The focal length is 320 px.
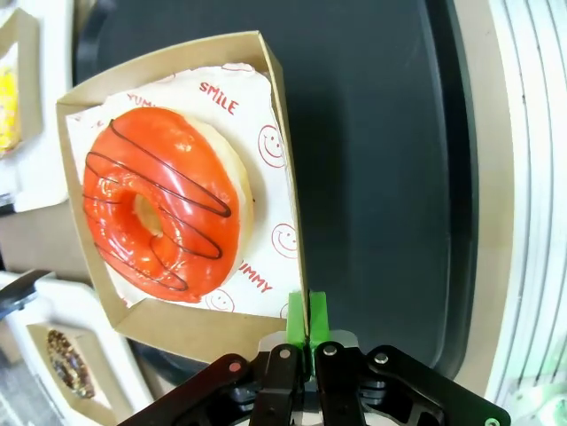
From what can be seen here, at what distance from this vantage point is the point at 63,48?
0.19 metres

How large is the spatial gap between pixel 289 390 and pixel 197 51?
11.8 centimetres

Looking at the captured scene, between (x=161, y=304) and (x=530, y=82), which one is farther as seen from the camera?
(x=530, y=82)

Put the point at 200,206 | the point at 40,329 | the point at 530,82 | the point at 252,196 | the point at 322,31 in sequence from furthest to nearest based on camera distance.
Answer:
the point at 40,329 > the point at 530,82 > the point at 322,31 > the point at 252,196 > the point at 200,206

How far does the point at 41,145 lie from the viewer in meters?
0.25

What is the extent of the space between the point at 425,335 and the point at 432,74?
0.16m

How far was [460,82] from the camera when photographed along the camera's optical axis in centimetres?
13.8

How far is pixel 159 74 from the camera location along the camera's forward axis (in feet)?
0.39

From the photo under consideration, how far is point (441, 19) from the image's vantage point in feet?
0.44

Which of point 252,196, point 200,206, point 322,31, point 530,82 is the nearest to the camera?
point 200,206

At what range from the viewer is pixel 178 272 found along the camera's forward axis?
0.12m

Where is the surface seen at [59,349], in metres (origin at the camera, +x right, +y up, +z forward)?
(-0.256, -0.150, 0.282)

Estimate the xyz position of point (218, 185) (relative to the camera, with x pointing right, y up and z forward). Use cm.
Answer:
(-2.3, 1.1, 11.0)

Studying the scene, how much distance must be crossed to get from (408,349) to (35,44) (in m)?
0.42

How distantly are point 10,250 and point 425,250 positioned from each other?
1.600 feet

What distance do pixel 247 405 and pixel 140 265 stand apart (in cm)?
7.4

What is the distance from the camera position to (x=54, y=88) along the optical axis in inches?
8.88

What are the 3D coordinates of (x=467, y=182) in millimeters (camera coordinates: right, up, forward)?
(97, 19, 149)

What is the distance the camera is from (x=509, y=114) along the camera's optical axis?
0.14 metres

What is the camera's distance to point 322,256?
0.19 metres

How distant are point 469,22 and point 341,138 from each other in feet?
0.34

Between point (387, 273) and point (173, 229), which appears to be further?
point (387, 273)

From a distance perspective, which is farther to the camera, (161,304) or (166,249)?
(161,304)
